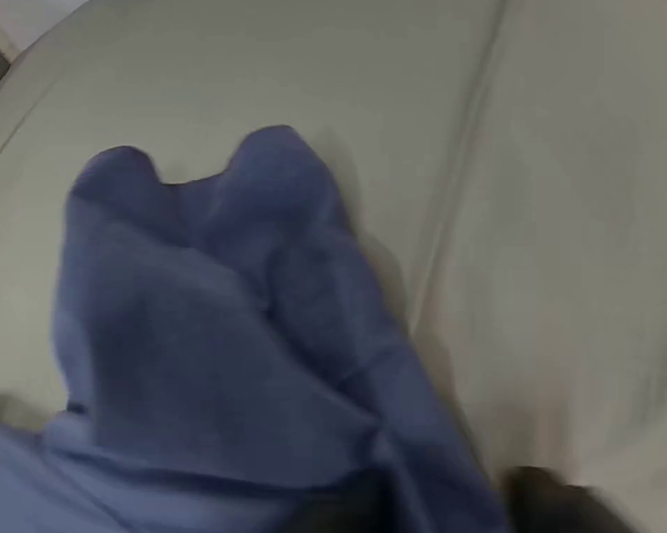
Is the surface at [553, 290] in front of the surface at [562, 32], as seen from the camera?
Yes.
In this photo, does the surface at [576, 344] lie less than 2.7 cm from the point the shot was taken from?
No.
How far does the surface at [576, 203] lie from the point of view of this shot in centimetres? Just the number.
7.2
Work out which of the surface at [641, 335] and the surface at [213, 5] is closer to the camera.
surface at [641, 335]
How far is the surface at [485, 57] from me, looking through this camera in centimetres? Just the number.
10.0
